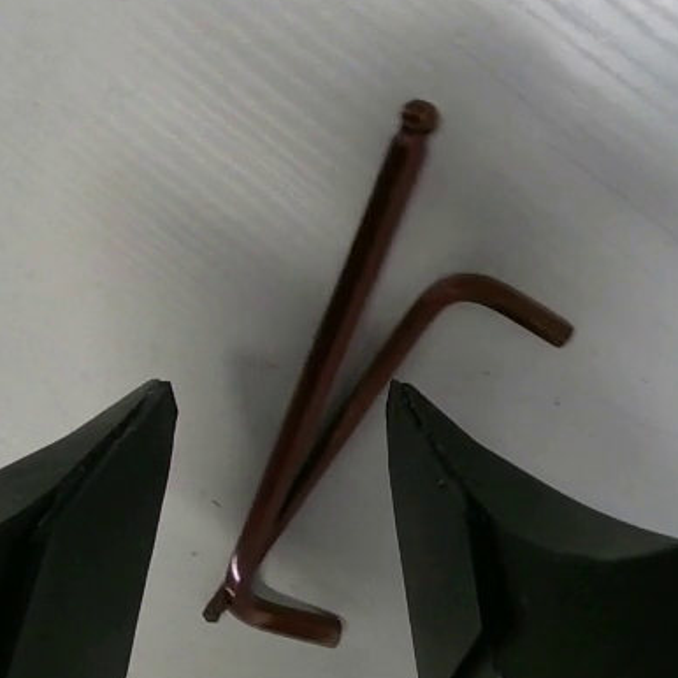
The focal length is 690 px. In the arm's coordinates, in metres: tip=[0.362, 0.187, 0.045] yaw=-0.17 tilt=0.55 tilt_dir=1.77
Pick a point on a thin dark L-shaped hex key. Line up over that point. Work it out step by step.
Thin dark L-shaped hex key: at (301, 459)
Spot straight below the gripper: (307, 347)
Error right in the image ≈ -0.001 m
Error up in the image ≈ -0.033 m
Image right, in the arm's axes = (cos(yaw), sin(yaw)) = (cos(-0.17), sin(-0.17)) = (0.986, -0.169)
Image up, in the arm's axes = (-sin(yaw), cos(yaw)) = (0.169, 0.986)
Move = error right × image right + error up × image up = -0.001 × (0.986, -0.169) + (-0.033) × (0.169, 0.986) = (-0.007, -0.032) m
Goal = tip + move = (0.362, 0.187) + (-0.007, -0.032) = (0.355, 0.155) m
Length of the move = √((-0.007)² + (-0.032)²) = 0.033 m
Lined up already (within 0.02 m)? 0.033 ≥ 0.02, so no
